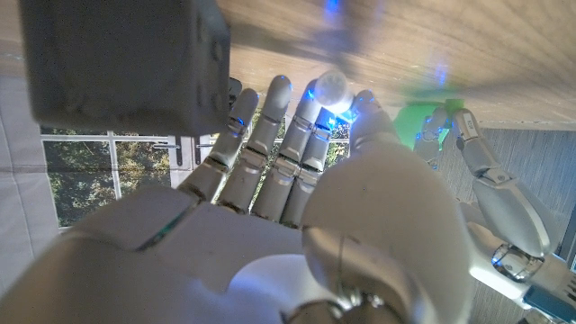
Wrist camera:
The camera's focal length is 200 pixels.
Operator: Is pixel (331, 87) more distant from the camera than 2 in?
Robot: yes
Operator: Checking: how far is pixel (235, 42) from my camera right now?
Robot: around 5.2 in
Operator: Estimate depth: pixel (181, 170).
Robot: around 21.4 in
Operator: Guess how far pixel (428, 112) is from the lens.
Robot: around 11.0 in
Operator: what depth is pixel (244, 279) at
Robot: around 2.2 in
Operator: What is the depth value of pixel (182, 88)?
Robot: around 2.8 in
Operator: How much distance separates the camera from pixel (489, 302)?
Robot: around 59.5 in
